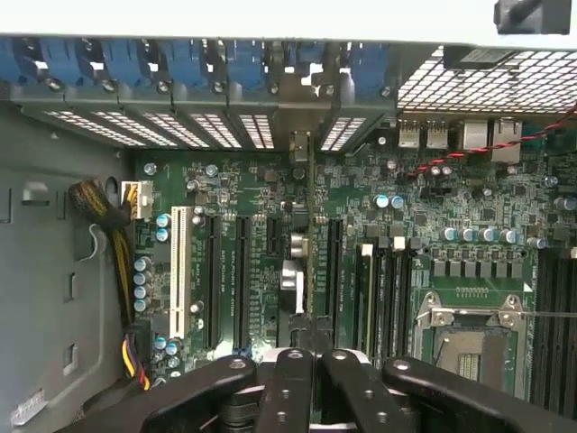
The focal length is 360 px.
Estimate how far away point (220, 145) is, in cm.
21.8
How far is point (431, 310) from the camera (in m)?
0.239
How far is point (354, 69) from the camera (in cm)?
11.6
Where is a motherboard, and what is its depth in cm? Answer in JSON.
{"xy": [403, 254], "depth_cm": 23.2}
